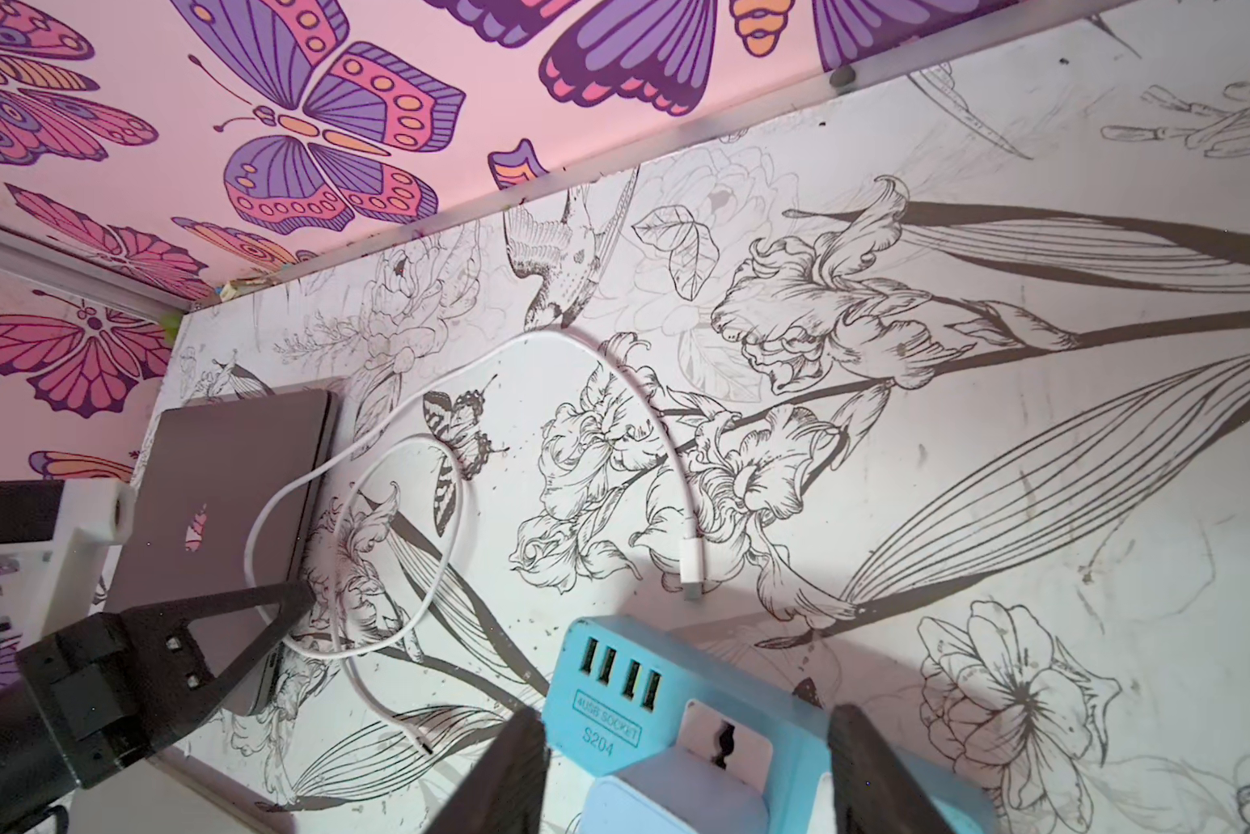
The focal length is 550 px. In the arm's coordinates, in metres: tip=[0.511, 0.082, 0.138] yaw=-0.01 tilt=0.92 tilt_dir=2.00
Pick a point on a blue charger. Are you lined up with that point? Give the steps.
Blue charger: at (710, 817)
Going straight down, the gripper lands at: (853, 690)
Offset right in the picture ≈ -0.029 m
Offset up in the picture ≈ -0.028 m
Picture right, in the arm's axes = (cos(yaw), sin(yaw)) = (cos(-0.01), sin(-0.01)) = (1.000, -0.010)
Picture up, in the arm's axes = (-sin(yaw), cos(yaw)) = (0.010, 1.000)
Move = offset right * picture right + offset up * picture up = -0.029 * (1.000, -0.010) + (-0.028) * (0.010, 1.000) = (-0.029, -0.028) m
Goal = tip + move = (0.511, 0.082) + (-0.029, -0.028) = (0.482, 0.054) m
Distance to move = sqrt((-0.029)^2 + (-0.028)^2) = 0.040 m
Lined up (within 0.02 m)? 0.040 >= 0.02, so no
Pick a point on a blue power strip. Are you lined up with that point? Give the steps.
Blue power strip: at (629, 679)
Going straight down, the gripper lands at: (853, 690)
Offset right in the picture ≈ -0.077 m
Offset up in the picture ≈ 0.002 m
Picture right, in the arm's axes = (cos(yaw), sin(yaw)) = (cos(-0.01), sin(-0.01)) = (1.000, -0.010)
Picture up, in the arm's axes = (-sin(yaw), cos(yaw)) = (0.010, 1.000)
Move = offset right * picture right + offset up * picture up = -0.077 * (1.000, -0.010) + 0.002 * (0.010, 1.000) = (-0.077, 0.003) m
Goal = tip + move = (0.511, 0.082) + (-0.077, 0.003) = (0.434, 0.085) m
Distance to move = sqrt((-0.077)^2 + 0.003^2) = 0.077 m
Lined up (within 0.02 m)? 0.077 >= 0.02, so no
